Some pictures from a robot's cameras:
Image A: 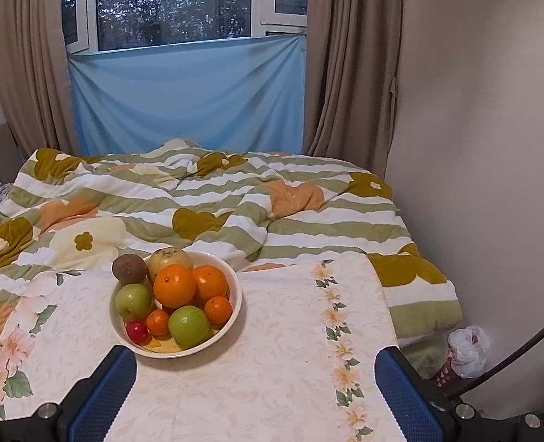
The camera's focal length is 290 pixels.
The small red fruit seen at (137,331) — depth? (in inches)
12.9 inches.
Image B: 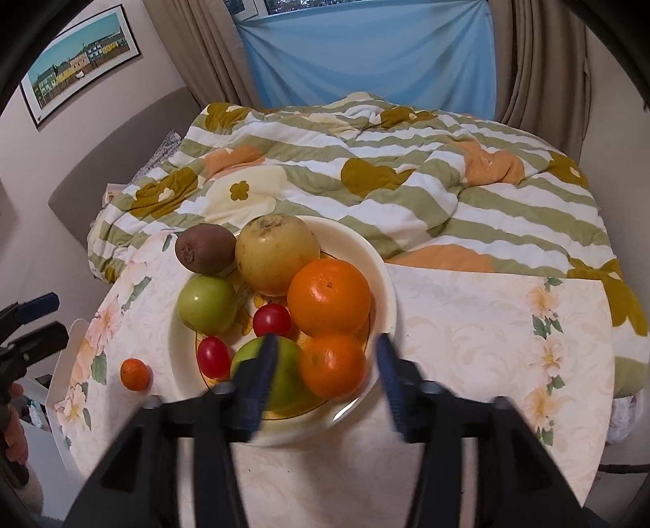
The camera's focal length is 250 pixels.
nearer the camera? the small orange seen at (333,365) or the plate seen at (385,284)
The small orange.
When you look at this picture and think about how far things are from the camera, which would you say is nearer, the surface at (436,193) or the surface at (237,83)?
The surface at (436,193).
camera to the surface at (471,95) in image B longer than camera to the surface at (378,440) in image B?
Yes.
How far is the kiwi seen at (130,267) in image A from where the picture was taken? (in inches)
14.1 inches.
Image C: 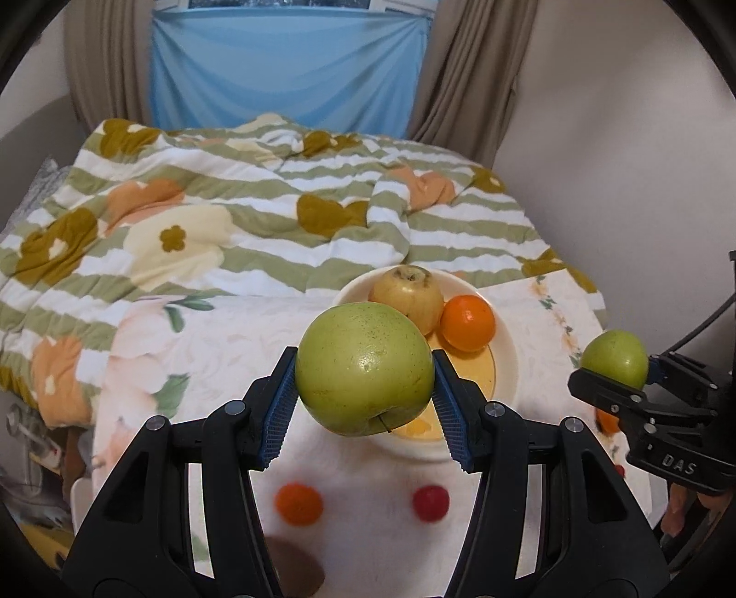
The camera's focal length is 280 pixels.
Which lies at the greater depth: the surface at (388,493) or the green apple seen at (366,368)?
The surface at (388,493).
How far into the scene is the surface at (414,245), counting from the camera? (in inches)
27.1 inches.
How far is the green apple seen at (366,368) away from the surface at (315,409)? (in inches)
1.0 inches.
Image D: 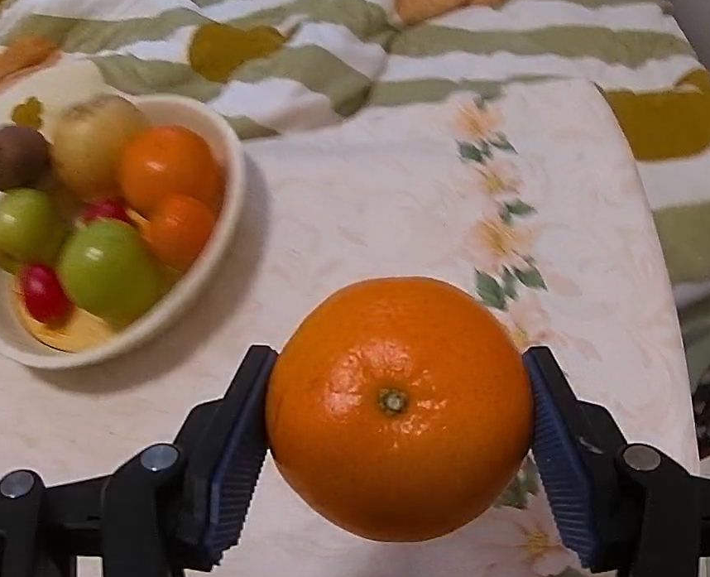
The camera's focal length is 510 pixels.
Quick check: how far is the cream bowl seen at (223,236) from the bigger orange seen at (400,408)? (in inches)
7.1 inches.
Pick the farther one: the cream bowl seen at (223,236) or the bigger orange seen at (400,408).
The cream bowl.
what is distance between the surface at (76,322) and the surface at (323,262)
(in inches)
6.0 inches.
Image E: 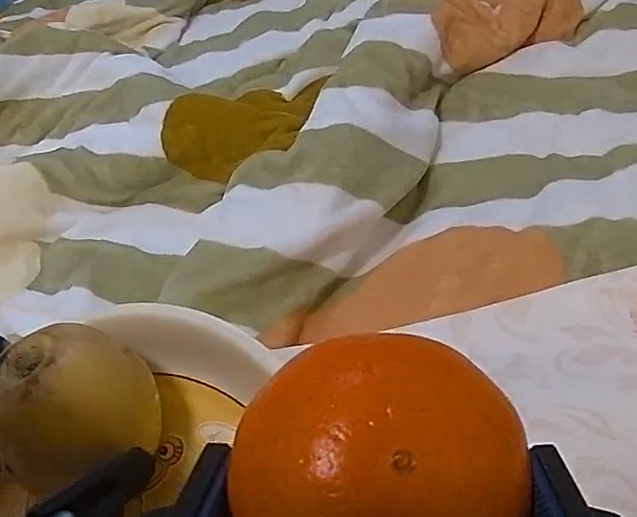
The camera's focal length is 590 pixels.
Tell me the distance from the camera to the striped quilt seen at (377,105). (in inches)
21.3 inches.
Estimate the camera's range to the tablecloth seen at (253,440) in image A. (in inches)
9.7 inches.
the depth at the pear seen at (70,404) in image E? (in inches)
7.2 inches.
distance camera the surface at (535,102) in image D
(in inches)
12.2 inches.
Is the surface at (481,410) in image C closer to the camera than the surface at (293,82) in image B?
Yes.
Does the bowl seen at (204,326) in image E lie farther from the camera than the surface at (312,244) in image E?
No.
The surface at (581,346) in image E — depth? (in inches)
8.8 inches.
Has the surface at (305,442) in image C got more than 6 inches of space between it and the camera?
Yes.
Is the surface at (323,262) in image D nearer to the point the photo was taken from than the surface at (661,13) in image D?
Yes.
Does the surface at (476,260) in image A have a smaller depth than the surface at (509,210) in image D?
No.
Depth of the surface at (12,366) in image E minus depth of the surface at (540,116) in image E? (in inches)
-14.9 inches.
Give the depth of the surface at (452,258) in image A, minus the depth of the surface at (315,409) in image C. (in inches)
29.6 inches.
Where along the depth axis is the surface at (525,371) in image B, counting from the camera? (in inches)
5.4 inches.
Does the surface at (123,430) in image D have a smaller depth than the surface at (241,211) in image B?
Yes.
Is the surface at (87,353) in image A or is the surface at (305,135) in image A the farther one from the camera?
The surface at (305,135) in image A.
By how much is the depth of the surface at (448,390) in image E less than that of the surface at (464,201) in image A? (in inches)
27.2 inches.
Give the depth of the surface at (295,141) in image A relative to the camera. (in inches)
63.8 inches.
